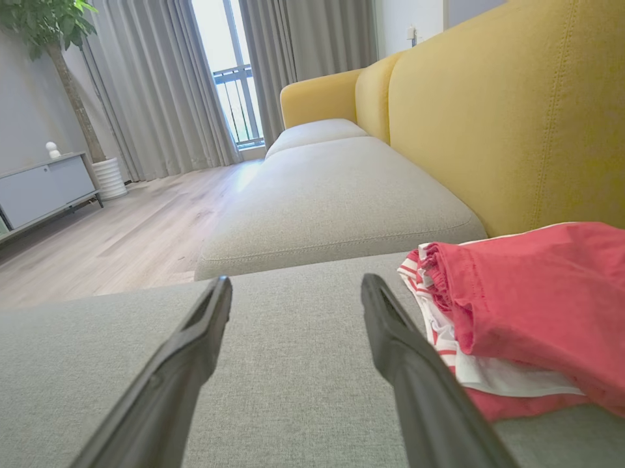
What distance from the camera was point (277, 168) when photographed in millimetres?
1125

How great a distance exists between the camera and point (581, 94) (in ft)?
1.447

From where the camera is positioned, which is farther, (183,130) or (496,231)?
(183,130)

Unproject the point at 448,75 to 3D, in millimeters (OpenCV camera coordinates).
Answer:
(304, -355, 758)

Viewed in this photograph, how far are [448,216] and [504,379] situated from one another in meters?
0.426

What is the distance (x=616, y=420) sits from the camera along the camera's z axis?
0.180m

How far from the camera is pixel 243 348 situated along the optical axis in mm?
273

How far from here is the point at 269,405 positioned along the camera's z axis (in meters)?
0.216

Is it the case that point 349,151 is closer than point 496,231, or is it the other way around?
point 496,231

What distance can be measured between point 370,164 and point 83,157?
2762 millimetres

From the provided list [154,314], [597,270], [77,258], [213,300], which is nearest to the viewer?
[213,300]

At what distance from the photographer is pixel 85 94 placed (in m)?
3.160

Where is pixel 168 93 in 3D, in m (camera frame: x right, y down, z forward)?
(-1.558, -1.515, 3.466)

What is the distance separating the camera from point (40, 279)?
1498 mm

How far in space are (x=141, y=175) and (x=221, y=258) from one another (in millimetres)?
3762

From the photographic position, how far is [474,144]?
64.9 cm

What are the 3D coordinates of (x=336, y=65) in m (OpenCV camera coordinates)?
(0.239, -1.694, 3.367)

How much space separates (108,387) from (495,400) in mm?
293

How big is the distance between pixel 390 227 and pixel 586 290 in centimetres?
38.1

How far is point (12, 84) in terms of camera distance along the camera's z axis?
240.3 cm

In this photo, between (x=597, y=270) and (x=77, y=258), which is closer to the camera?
(x=597, y=270)

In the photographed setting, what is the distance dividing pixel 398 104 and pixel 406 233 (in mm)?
907

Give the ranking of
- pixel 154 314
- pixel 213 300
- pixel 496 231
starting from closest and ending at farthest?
pixel 213 300, pixel 154 314, pixel 496 231
